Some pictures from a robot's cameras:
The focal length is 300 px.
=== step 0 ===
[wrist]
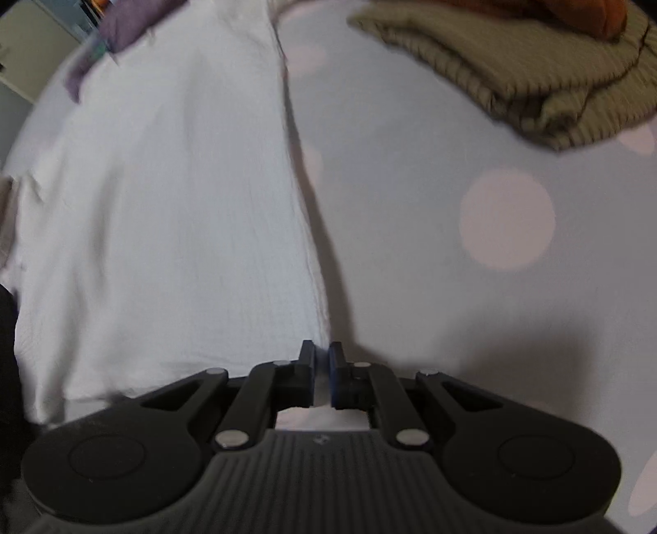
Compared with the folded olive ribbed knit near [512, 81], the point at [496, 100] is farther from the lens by 2.6 cm.
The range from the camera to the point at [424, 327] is 17.4 cm.
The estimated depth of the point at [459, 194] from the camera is 18.3 cm.
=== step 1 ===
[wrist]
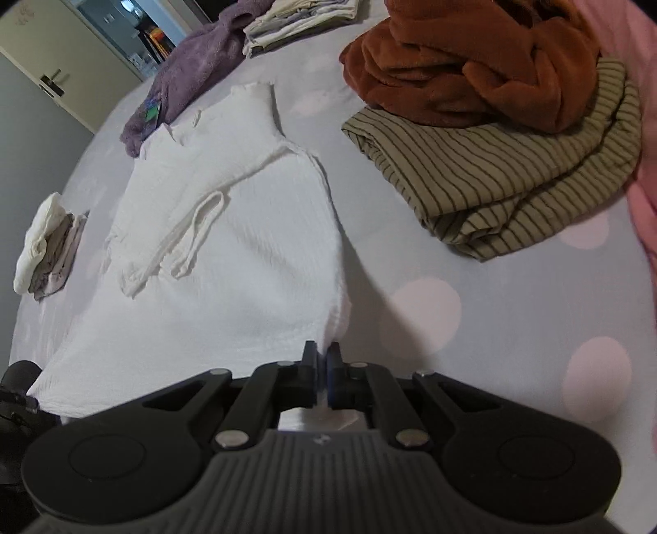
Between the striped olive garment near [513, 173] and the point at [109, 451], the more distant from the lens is the striped olive garment near [513, 173].
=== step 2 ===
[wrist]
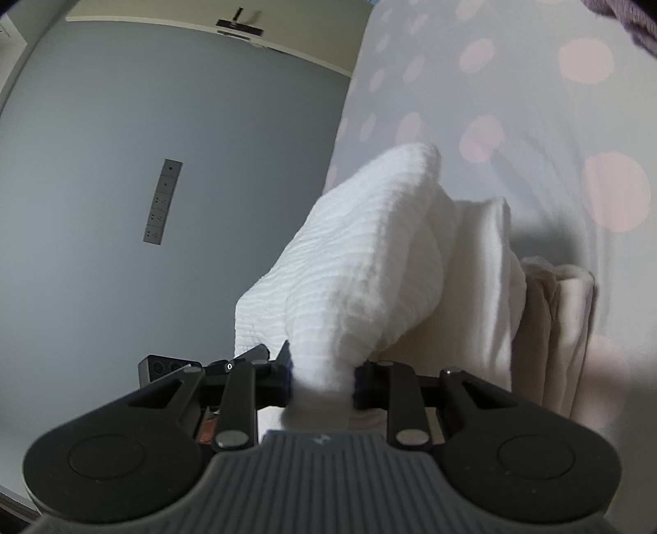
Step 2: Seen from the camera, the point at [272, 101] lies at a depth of 142.7 cm.
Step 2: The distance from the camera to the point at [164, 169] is 132.4 cm.
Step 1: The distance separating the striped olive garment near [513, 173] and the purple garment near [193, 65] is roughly 76.6 cm.
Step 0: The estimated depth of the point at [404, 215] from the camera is 19.1 cm.
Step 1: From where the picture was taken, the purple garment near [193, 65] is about 59.7 cm away.
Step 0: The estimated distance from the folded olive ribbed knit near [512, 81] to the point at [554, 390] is 19.7 cm.
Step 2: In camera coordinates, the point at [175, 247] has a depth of 140.3 cm.
